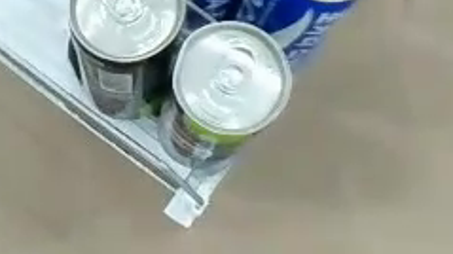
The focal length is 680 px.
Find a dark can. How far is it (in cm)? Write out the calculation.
Position in the image: (126, 8)
Opposite edges: (72, 36), (175, 36)
Size in the image = 175 - 72 = 103 px
Real size ≈ 4.5 cm
Distance from the camera = focal length · real size / size in the image = 680 · 4.5 / 103 = 29.7 cm
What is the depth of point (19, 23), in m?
0.386
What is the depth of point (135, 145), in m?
0.396
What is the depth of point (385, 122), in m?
0.452
